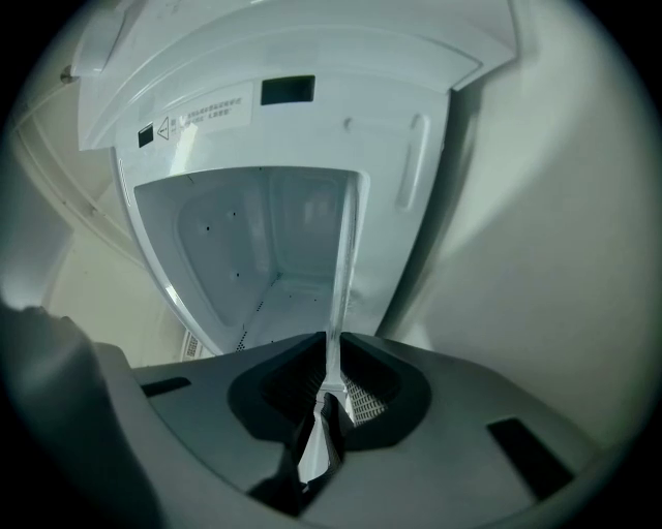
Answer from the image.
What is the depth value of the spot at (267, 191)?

29.6 centimeters

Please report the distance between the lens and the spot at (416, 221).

6.6 centimeters

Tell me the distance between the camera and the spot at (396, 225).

6.8 centimeters

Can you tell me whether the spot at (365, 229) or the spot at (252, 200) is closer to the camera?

the spot at (365, 229)

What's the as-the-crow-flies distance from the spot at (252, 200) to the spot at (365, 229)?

28.7 centimeters

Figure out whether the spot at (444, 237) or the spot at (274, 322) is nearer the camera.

the spot at (444, 237)

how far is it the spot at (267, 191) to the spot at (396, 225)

30.9 centimeters

